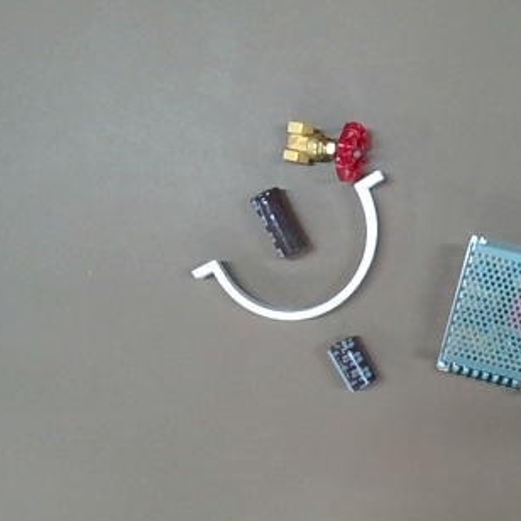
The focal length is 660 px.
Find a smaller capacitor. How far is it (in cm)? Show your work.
Position in the image: (273, 207)
Opposite edges: (263, 191), (295, 253)
Apparent span = √((295 − 263)² + (253 − 191)²) = 70 px
True span ≈ 6.2 cm
Distance = focal length × true span ÷ apparent span = 660 × 6.2 ÷ 70 = 58.5 cm
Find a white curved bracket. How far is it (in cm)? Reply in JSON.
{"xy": [212, 269], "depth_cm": 61.2}
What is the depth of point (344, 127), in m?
0.561
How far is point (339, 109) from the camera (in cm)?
59.6
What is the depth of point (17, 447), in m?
0.689
